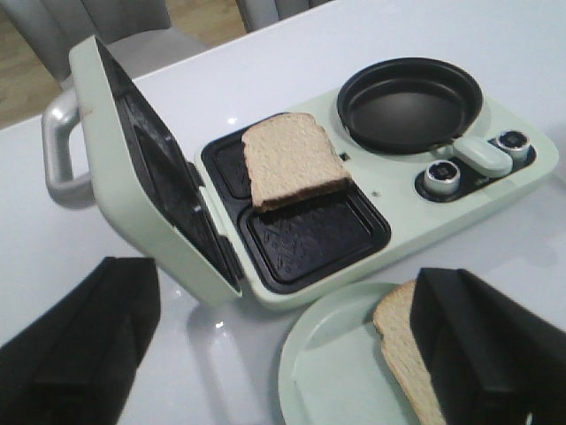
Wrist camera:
Before I do anything, I need to know how wide the bread at pixel [294, 164] is.
a: 12.5 inches
b: 8.4 inches
c: 5.7 inches
d: 3.8 inches

d

If you measured from the camera, would the green plate or the bread at pixel [294, 164] be closer?
a: the green plate
b: the bread

a

